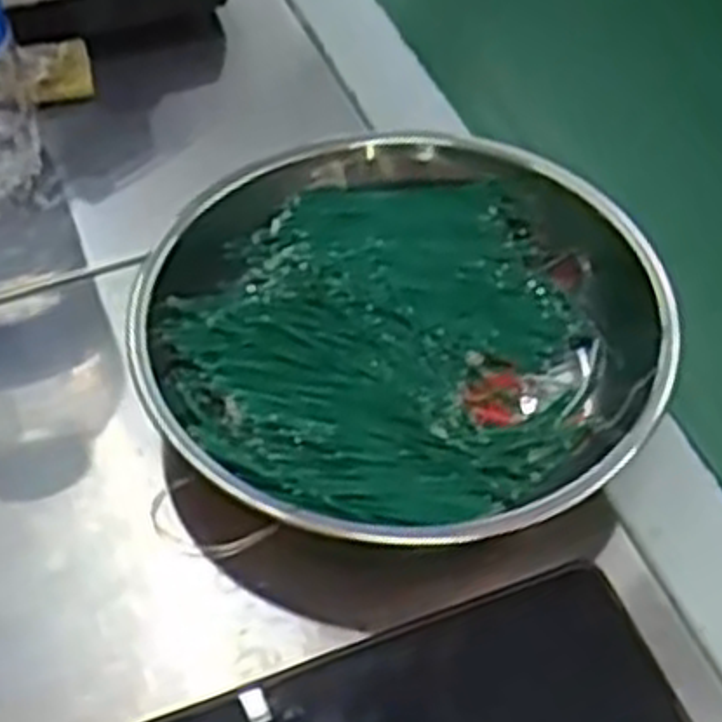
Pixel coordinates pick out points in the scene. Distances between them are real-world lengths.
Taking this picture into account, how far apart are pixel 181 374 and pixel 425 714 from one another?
15.1cm

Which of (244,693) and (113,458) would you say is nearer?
(244,693)

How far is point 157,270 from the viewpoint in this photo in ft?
1.439

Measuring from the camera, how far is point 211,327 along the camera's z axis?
17.10 inches

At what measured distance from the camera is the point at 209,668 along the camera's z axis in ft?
1.212

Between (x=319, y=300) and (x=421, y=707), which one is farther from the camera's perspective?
(x=319, y=300)

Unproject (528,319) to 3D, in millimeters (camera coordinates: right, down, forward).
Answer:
(64, -16, 455)

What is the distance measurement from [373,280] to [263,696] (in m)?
0.163

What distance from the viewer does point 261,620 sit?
0.383 m

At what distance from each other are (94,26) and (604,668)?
388 mm

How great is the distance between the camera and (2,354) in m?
0.580

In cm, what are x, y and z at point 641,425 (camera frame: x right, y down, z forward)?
(9.3, 2.1, 39.0)

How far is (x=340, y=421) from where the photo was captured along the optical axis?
40.5cm

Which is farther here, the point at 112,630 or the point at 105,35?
the point at 105,35

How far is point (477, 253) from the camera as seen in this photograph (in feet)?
1.528

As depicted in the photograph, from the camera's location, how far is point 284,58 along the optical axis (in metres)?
0.605

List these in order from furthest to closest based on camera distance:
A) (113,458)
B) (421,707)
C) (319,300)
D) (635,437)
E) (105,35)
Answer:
(113,458) > (105,35) > (319,300) > (635,437) > (421,707)

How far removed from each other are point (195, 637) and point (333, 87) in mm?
315

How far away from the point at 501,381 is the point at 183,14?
265mm

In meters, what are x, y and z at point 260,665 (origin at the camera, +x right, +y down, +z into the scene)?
(-0.032, 0.096, 0.371)

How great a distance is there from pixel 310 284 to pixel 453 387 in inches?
2.57

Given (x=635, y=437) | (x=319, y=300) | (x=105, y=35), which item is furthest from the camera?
(x=105, y=35)

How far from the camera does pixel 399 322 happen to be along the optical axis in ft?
1.429
